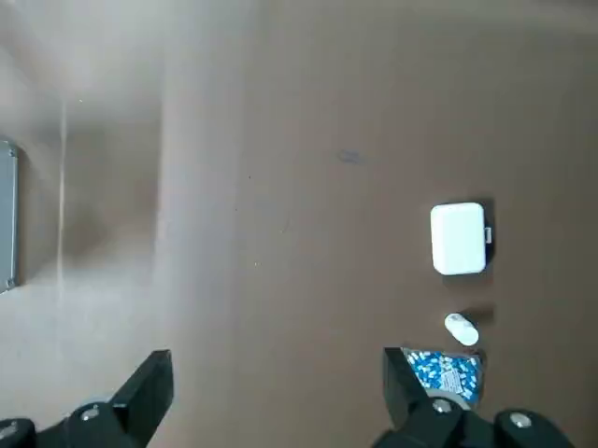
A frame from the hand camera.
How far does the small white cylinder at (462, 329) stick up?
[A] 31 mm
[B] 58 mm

[B]

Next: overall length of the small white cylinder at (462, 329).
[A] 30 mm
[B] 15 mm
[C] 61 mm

[C]

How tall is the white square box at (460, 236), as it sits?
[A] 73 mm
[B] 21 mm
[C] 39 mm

[C]

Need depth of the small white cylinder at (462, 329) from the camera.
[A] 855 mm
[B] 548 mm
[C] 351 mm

[B]

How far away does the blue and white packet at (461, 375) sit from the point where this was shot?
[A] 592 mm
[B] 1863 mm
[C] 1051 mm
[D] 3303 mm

[A]

